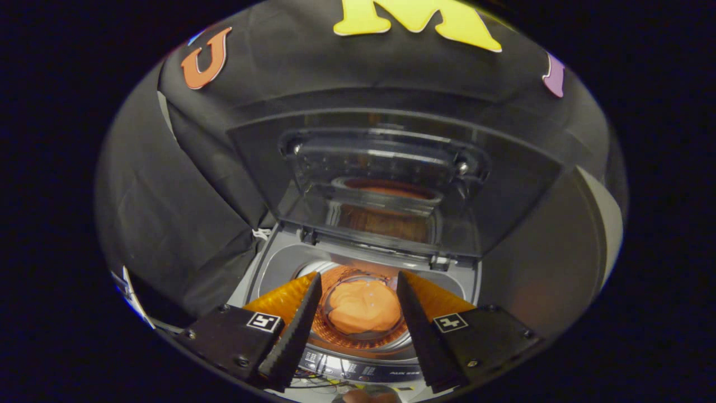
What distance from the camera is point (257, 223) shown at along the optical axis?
1.070 m

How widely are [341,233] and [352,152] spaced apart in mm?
154

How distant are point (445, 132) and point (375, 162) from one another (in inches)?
2.47

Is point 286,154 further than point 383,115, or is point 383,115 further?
point 286,154

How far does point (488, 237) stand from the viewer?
179 mm

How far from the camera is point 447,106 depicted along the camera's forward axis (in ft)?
1.094

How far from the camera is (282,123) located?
0.137 meters

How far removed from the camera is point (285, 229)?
0.936 feet

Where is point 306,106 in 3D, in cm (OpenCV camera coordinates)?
(-15.2, -29.9, 39.9)

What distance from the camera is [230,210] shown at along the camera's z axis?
2.781ft

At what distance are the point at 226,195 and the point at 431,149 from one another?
103.6cm

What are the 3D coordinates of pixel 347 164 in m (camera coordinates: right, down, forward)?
(-0.013, -0.038, 0.153)

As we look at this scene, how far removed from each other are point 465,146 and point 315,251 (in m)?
0.258

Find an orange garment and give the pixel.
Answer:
(363,307)

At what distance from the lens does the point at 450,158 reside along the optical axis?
0.122 metres

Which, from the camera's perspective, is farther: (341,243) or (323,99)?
(323,99)

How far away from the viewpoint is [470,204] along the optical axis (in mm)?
153

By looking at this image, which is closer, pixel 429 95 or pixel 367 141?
pixel 367 141

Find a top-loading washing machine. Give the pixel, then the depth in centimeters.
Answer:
[268,268], 24.8 centimeters

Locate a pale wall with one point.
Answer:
(606, 224)
